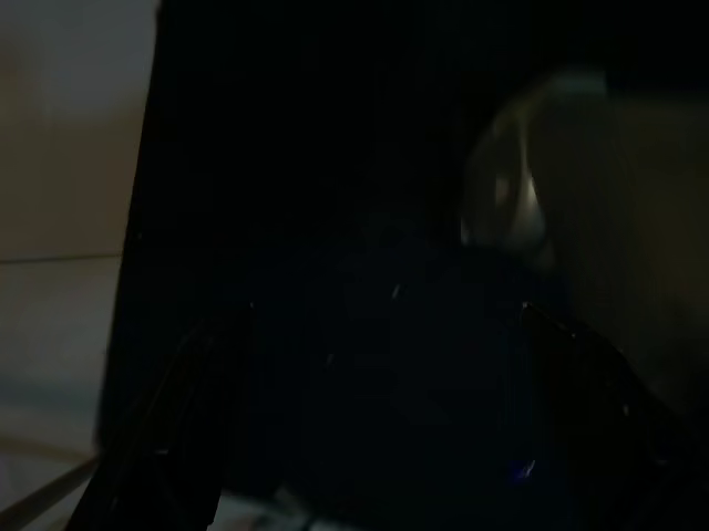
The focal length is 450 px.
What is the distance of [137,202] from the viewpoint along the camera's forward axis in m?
0.569

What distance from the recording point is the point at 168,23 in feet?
1.732

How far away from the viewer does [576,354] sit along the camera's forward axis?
0.282ft

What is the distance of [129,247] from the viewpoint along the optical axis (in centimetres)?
58.7
